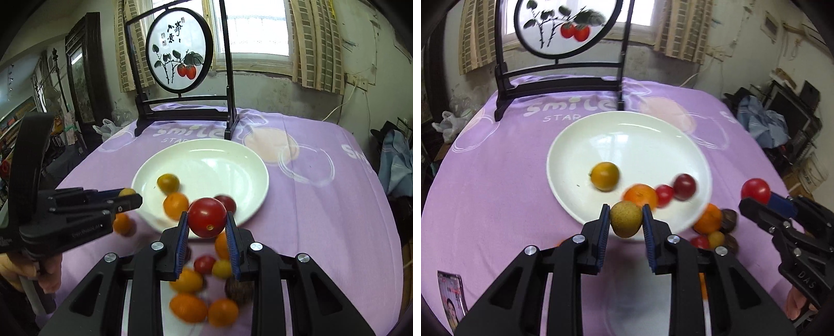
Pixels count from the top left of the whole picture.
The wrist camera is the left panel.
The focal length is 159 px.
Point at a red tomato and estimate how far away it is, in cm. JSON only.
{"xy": [206, 217], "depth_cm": 10.5}
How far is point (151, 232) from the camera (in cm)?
24.1
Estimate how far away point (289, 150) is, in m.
0.350
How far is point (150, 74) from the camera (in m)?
0.962
